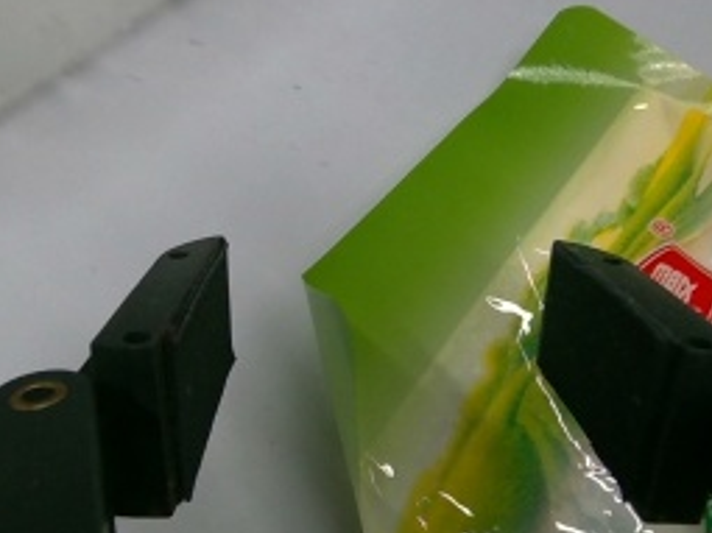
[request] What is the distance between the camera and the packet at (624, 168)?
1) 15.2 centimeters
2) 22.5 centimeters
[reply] 1
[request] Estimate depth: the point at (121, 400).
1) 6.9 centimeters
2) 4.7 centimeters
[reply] 1
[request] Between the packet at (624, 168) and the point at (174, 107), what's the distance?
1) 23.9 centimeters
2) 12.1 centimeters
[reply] 2
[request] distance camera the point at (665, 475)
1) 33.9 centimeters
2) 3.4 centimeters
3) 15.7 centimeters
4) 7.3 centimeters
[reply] 4
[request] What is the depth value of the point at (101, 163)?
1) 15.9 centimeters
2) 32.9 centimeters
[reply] 1
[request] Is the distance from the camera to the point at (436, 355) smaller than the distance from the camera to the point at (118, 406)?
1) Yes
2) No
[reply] 2
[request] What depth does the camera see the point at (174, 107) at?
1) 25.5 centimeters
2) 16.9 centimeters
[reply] 2
